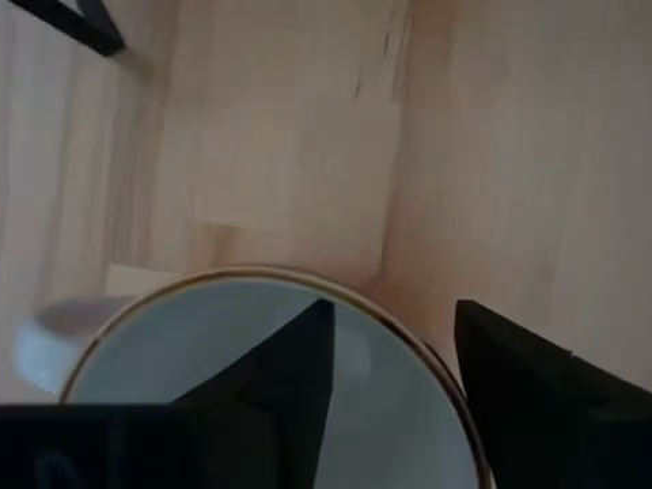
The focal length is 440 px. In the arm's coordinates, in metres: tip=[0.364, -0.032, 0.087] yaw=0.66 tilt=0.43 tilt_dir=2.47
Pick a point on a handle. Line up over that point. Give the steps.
Handle: pixel (53, 337)
Where the gripper would land: (407, 303)
Gap right in the picture ≈ -0.168 m
Gap up in the picture ≈ -0.015 m
Picture right, in the arm's axes = (cos(yaw), sin(yaw)) = (cos(0.66), sin(0.66)) = (0.790, 0.613)
Picture up, in the arm's axes = (-sin(yaw), cos(yaw)) = (-0.613, 0.790)
Move = gap right × picture right + gap up × picture up = -0.168 × (0.790, 0.613) + (-0.015) × (-0.613, 0.790) = (-0.124, -0.115) m
Target = tip + move = (0.364, -0.032) + (-0.124, -0.115) = (0.240, -0.147) m
Length of the move = √((-0.124)² + (-0.115)²) = 0.169 m
Lined up before the move (within 0.02 m)? 0.169 ≥ 0.02, so no
